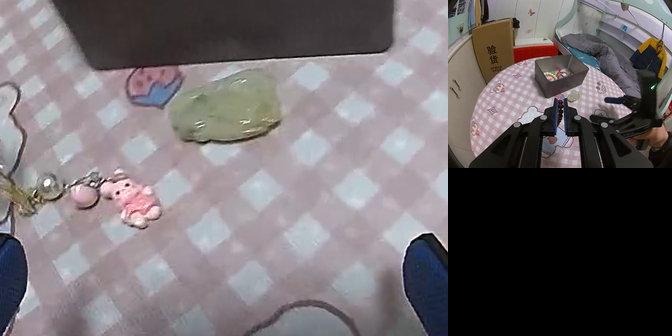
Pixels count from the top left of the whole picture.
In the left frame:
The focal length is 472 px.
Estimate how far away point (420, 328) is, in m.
0.121
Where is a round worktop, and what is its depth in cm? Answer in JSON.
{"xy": [368, 221], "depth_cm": 14.7}
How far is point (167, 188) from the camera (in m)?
0.173
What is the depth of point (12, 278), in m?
0.100
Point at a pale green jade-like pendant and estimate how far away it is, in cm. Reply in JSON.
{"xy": [227, 111], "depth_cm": 17.9}
